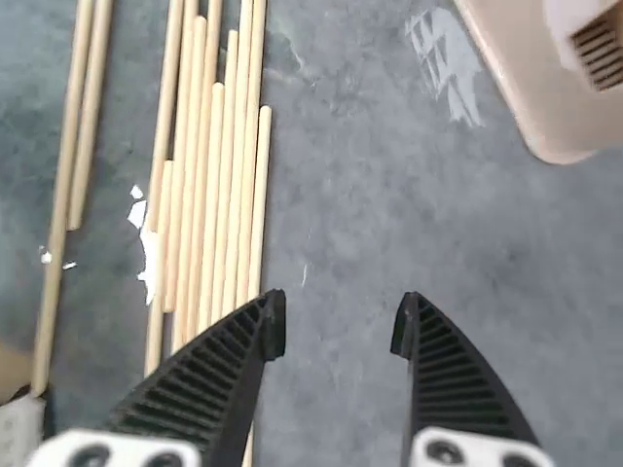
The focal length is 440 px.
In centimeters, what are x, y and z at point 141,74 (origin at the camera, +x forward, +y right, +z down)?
(21.6, -8.8, -7.8)

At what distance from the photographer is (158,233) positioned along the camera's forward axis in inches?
8.41

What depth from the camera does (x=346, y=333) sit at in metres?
0.217

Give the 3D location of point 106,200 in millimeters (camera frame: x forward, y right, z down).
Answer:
(217, -105, -16)

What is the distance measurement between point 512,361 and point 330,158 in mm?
134

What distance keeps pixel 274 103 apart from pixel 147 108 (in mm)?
63

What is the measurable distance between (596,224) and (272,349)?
178mm

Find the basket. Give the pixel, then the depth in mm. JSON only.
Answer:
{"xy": [545, 88], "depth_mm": 191}

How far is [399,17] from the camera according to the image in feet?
0.699

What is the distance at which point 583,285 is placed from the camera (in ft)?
0.703

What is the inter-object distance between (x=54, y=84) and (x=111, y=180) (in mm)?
55

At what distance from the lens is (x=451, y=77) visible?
21.3 cm

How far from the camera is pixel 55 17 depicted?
0.708 ft

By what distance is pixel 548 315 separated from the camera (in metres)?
0.215

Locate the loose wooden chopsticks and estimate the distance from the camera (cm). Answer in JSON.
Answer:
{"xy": [219, 175], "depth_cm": 21.5}

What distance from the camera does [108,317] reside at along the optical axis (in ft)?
0.718
